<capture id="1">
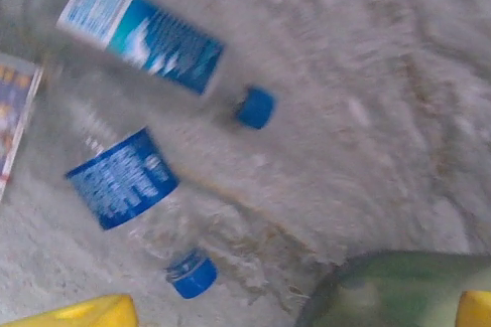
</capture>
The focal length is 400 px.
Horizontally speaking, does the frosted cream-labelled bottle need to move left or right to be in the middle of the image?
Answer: right
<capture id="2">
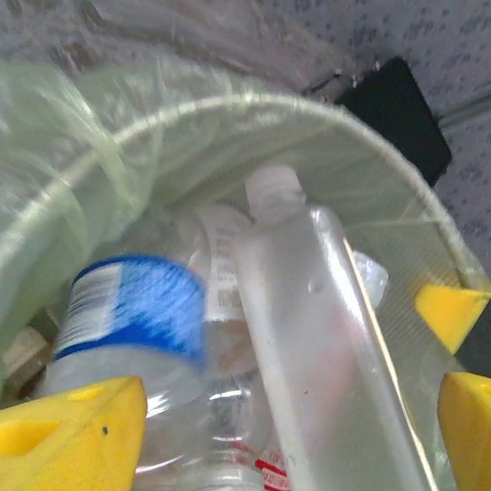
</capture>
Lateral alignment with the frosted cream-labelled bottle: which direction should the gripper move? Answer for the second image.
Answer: right
